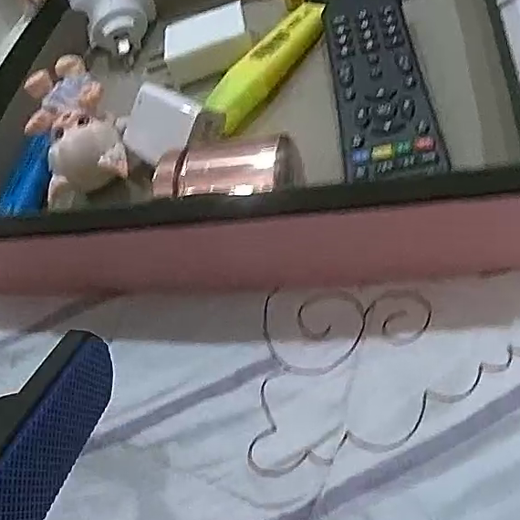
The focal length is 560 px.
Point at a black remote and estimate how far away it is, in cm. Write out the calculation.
Pixel: (386, 111)
Edge pixels: (334, 90), (422, 76)
Apparent size = √((422 − 334)² + (90 − 76)²) = 89 px
True size ≈ 4.2 cm
Distance = focal length × true size ÷ apparent size = 560 × 4.2 ÷ 89 = 26.4 cm
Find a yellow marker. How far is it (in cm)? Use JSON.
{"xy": [254, 78], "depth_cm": 28.4}
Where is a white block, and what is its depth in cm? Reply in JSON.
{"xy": [208, 41], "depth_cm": 30.4}
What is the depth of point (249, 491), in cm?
17.3
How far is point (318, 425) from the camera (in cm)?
18.5
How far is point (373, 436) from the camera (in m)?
0.18
